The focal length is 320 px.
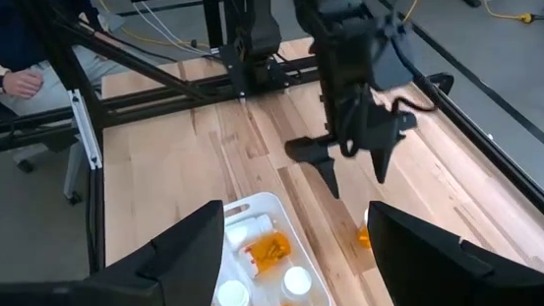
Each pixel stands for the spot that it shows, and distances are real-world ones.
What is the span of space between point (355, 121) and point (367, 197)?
0.23 metres

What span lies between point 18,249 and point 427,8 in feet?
11.32

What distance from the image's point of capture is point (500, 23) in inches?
107.37

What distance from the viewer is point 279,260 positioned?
19.41 inches

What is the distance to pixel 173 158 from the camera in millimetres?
635

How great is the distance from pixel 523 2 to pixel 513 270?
3926mm

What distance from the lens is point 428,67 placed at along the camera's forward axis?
7.652 ft

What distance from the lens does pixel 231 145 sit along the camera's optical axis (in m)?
0.66

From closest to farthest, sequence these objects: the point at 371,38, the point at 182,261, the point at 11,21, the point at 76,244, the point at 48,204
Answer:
the point at 182,261 → the point at 371,38 → the point at 11,21 → the point at 76,244 → the point at 48,204

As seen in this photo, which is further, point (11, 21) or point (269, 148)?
point (11, 21)

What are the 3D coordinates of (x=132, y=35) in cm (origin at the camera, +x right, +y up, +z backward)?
(-113.9, 95.3, -258.4)

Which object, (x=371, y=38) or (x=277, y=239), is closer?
(x=371, y=38)

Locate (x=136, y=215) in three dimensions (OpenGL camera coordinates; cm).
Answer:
(-23.9, -11.1, -55.4)

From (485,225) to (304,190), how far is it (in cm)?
31.4

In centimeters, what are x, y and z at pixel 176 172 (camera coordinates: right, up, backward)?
(-18.5, -3.8, -61.4)

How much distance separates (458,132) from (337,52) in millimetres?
462

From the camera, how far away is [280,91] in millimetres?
767

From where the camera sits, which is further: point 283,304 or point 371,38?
point 283,304

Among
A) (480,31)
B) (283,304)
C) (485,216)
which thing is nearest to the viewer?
(283,304)

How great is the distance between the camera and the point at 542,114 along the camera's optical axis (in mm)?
2021

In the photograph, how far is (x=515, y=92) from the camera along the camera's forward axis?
84.78 inches

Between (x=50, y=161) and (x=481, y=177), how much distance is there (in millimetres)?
2008

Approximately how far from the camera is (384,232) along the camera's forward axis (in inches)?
3.64
